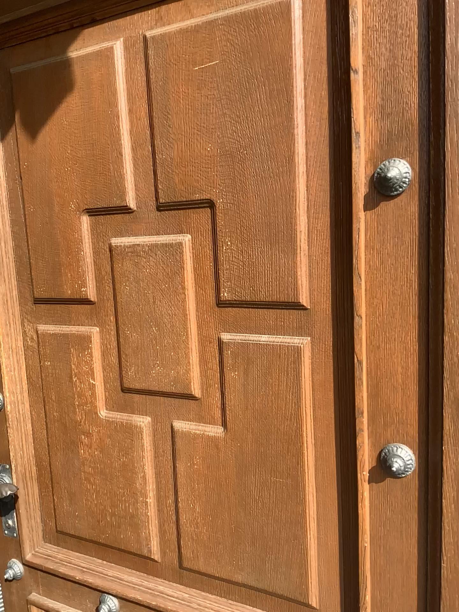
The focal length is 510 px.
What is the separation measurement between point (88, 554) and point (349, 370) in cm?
91

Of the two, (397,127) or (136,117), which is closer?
(397,127)

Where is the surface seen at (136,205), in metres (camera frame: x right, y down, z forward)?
(-0.21, -0.21, 1.16)

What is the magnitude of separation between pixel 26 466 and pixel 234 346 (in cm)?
78

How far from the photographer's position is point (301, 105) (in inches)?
37.8

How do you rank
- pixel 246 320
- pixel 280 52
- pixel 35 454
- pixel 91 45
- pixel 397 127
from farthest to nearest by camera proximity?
1. pixel 35 454
2. pixel 91 45
3. pixel 246 320
4. pixel 280 52
5. pixel 397 127

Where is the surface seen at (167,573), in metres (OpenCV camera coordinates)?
(-0.15, 0.68, 1.27)

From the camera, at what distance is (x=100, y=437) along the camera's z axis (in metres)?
1.30

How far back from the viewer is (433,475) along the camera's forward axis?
918 millimetres

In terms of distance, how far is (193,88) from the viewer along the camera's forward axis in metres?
1.05

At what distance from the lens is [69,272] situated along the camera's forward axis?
4.21ft

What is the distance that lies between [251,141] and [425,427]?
2.08 feet

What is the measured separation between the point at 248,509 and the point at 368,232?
654 millimetres

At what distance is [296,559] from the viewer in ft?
3.58

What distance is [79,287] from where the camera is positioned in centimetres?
127

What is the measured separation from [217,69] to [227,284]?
43 centimetres

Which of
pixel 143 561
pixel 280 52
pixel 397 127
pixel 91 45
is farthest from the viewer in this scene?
pixel 143 561

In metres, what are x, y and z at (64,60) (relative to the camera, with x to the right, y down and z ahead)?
(-0.39, -0.56, 1.20)

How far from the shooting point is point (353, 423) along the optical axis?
100 centimetres

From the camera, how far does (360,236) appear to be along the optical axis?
3.09ft

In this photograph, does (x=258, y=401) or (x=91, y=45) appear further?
(x=91, y=45)

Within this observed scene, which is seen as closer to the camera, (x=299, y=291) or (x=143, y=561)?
(x=299, y=291)

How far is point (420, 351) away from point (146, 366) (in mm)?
618
